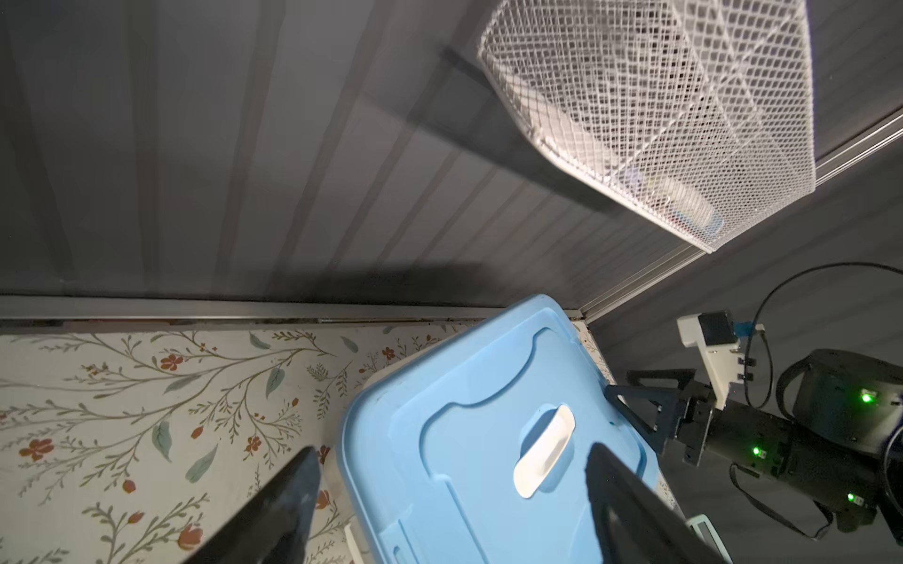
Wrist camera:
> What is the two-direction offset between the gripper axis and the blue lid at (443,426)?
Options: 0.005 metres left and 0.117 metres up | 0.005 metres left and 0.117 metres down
0.005 metres left and 0.117 metres down
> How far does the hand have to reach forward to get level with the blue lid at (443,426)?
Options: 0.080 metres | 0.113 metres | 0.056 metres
0.113 metres
